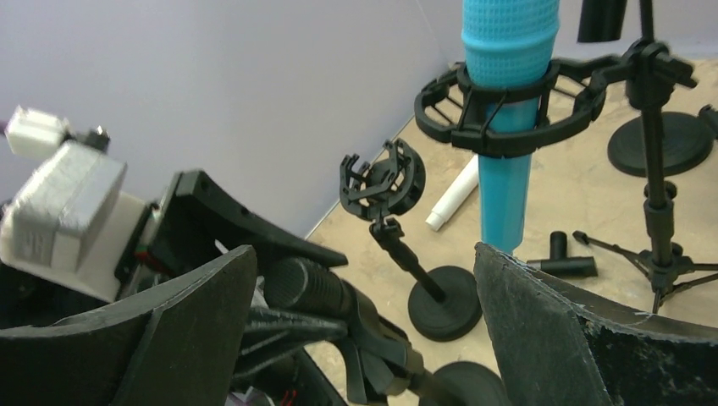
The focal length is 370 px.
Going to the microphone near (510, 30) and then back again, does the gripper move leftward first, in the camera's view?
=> no
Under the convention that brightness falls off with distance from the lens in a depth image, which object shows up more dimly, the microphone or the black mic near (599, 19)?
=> the black mic
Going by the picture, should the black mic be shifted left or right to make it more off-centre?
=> right
